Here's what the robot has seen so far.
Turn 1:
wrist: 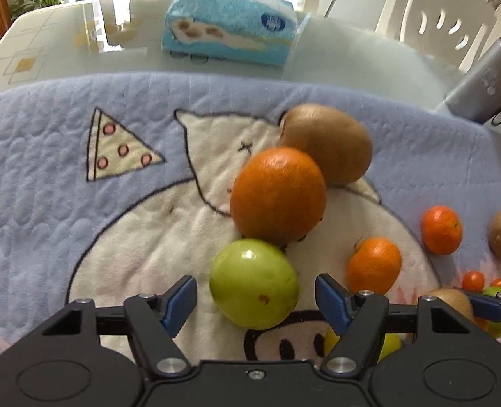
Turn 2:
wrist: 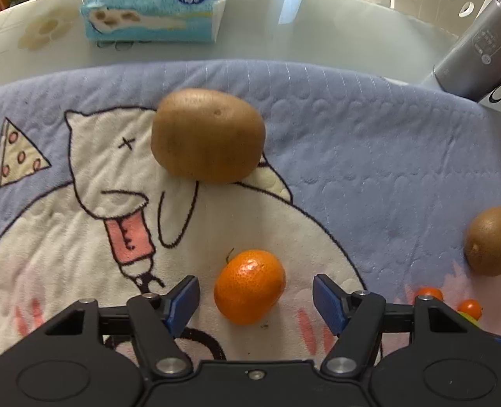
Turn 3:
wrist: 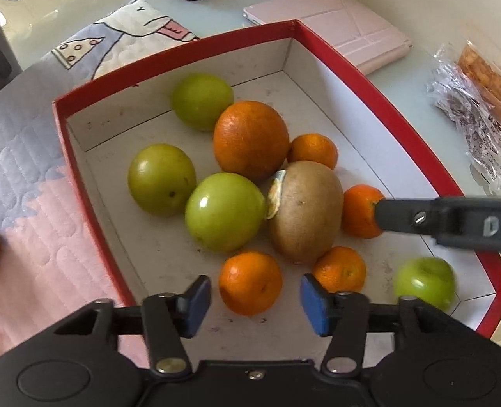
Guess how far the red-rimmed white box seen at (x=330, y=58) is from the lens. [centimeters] 22.1
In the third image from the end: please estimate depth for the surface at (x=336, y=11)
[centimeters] 87.2
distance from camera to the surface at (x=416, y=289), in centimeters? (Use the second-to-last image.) 18.3
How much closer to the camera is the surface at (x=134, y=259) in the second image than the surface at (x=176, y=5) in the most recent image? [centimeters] 19.4
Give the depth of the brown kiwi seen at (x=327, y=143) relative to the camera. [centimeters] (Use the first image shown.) 17.7
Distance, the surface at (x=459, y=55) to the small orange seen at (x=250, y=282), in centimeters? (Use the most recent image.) 39.4
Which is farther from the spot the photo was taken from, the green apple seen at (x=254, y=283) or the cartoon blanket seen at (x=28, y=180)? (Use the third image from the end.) cartoon blanket
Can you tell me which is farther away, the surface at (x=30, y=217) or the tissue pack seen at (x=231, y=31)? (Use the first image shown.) tissue pack seen at (x=231, y=31)
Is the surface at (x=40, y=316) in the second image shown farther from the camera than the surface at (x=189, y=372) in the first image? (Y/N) Y
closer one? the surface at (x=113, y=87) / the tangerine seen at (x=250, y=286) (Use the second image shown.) tangerine seen at (x=250, y=286)
